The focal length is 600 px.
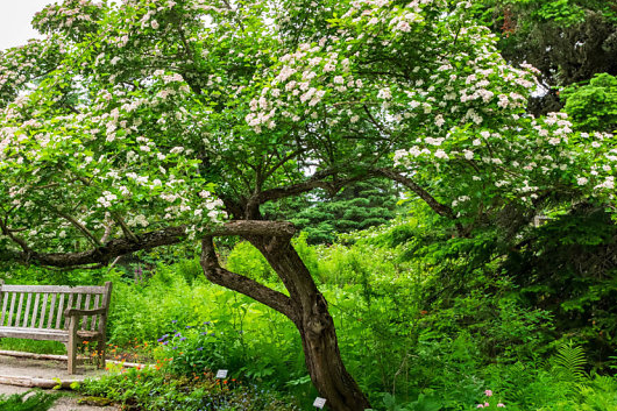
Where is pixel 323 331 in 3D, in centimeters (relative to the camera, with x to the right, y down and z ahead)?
(10, 112, 545)

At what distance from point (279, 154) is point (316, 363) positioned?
1.93 m

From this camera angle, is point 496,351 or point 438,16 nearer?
point 438,16

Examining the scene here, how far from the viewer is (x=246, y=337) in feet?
22.4

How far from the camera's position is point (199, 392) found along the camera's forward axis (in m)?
5.96

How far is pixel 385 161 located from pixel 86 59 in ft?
9.08

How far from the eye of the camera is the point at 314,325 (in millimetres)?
5467

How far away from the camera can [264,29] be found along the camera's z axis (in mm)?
5276

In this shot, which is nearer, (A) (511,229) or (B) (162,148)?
(B) (162,148)

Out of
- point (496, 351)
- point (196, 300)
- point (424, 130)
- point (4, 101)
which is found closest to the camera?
point (424, 130)

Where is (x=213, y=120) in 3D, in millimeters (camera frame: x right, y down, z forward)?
(-751, -664, 4576)

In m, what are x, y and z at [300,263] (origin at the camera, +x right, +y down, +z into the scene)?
(-0.10, 0.54, 5.68)

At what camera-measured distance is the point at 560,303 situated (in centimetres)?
728

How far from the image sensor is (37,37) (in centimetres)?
587

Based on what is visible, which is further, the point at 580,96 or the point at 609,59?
the point at 609,59

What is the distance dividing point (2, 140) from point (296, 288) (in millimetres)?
2941

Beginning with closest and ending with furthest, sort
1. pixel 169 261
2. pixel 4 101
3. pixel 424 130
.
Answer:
pixel 424 130 < pixel 4 101 < pixel 169 261

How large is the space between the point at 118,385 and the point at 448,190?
3.98 metres

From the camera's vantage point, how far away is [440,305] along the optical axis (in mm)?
7356

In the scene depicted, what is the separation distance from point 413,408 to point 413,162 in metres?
2.05

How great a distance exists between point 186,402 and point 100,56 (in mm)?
3459

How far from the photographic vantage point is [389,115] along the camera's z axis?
4.51 meters

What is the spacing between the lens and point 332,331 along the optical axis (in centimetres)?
554
